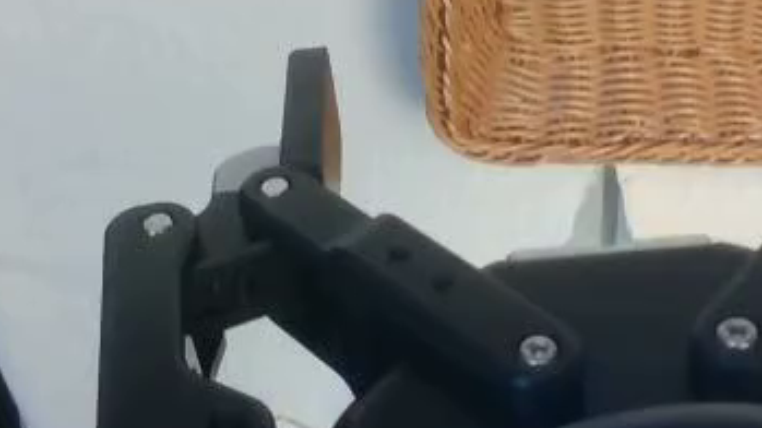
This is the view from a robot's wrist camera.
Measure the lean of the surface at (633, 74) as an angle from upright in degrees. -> 40
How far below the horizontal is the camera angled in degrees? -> 45
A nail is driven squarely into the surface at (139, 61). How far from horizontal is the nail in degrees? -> 90
